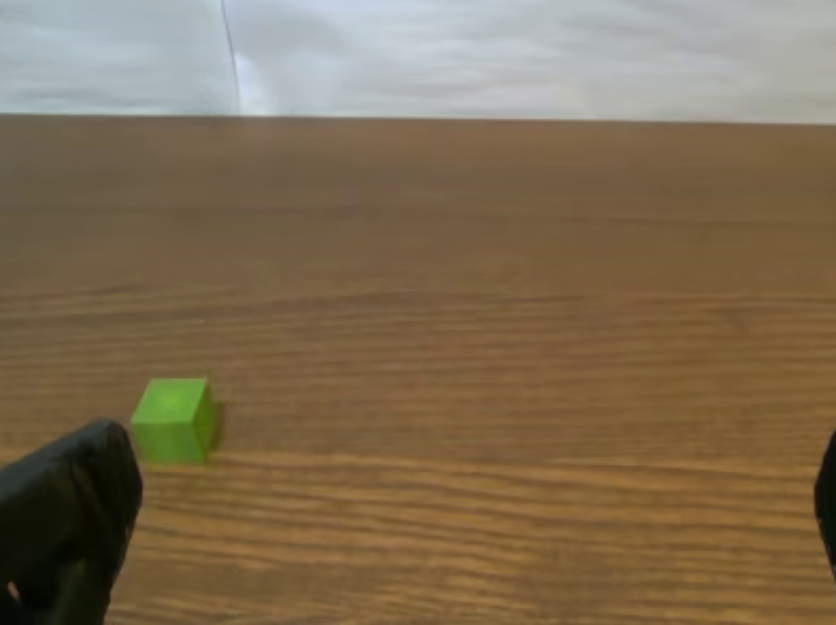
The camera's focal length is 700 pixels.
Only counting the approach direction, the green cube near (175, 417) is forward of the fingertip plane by 129 mm.
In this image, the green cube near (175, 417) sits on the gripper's left.
